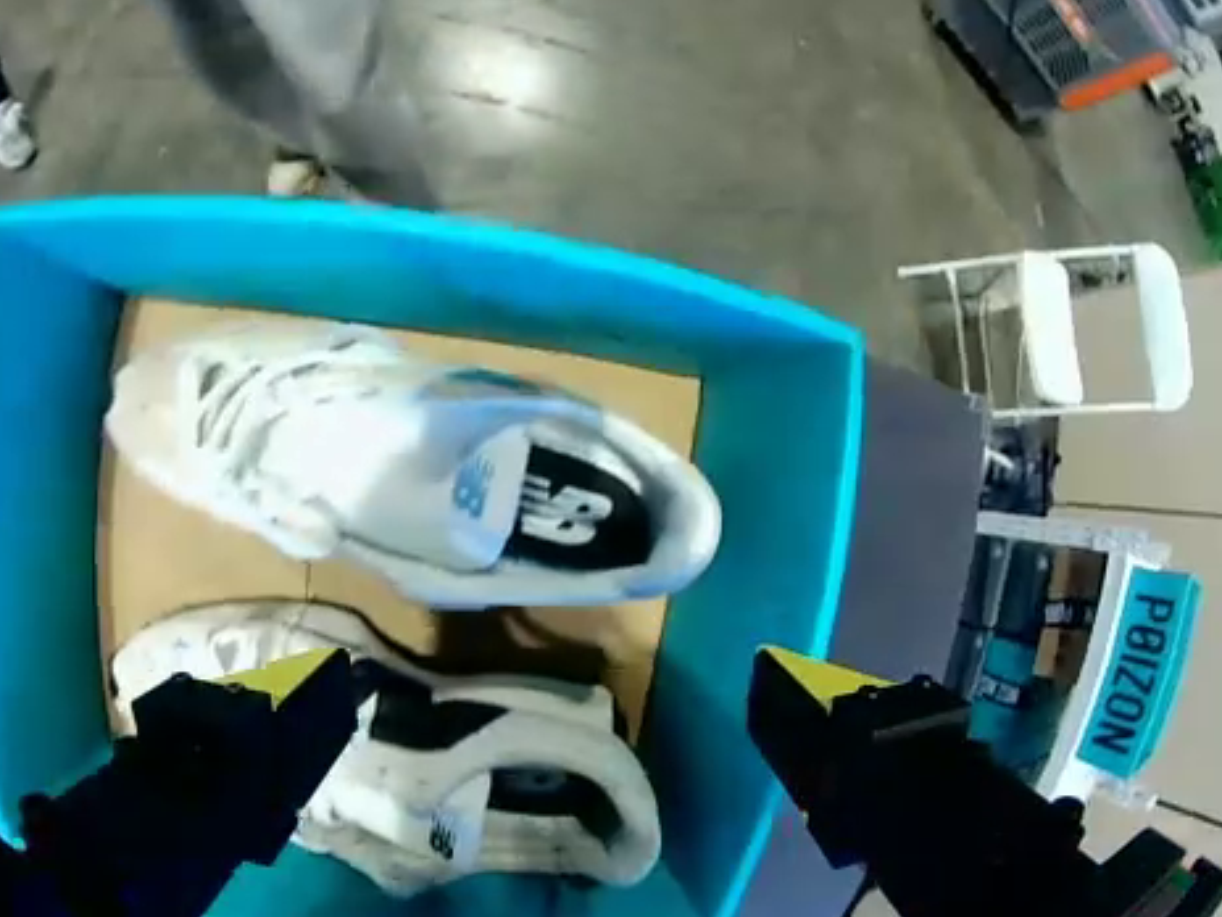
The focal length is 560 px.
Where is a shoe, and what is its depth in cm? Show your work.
Position in the image: (480, 488)
Edge pixels: (378, 572), (447, 367)
Span in the image = sqrt((447 - 378)**2 + (572 - 367)**2) = 216 px
True span ~ 8.1 cm
Depth = focal length * true span / span in the image = 560 * 8.1 / 216 = 21.0 cm
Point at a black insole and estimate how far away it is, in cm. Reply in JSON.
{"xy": [585, 517], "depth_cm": 26.3}
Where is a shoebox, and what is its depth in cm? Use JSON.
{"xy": [322, 267], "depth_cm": 19.5}
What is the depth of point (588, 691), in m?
0.28
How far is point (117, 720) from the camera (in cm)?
24.5
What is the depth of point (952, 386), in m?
1.41
